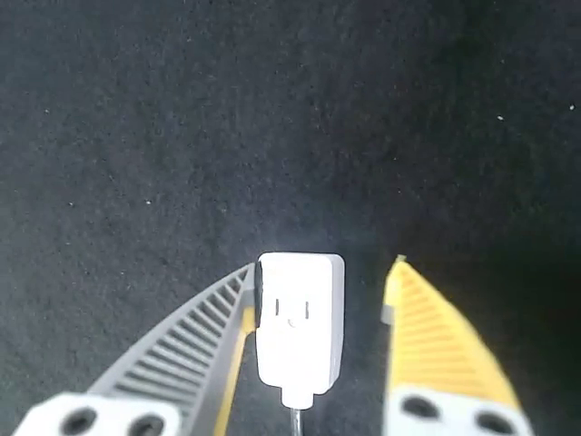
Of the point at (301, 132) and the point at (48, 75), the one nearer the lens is the point at (301, 132).
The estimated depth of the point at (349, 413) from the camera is 16.2 cm.
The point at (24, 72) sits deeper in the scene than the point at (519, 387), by 10.6 cm.
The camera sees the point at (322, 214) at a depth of 17.0 cm.
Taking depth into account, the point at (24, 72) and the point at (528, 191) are 27.0 cm apart.
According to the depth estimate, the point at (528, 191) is 14.2 cm from the camera.
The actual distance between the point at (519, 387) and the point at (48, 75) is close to 27.2 cm.
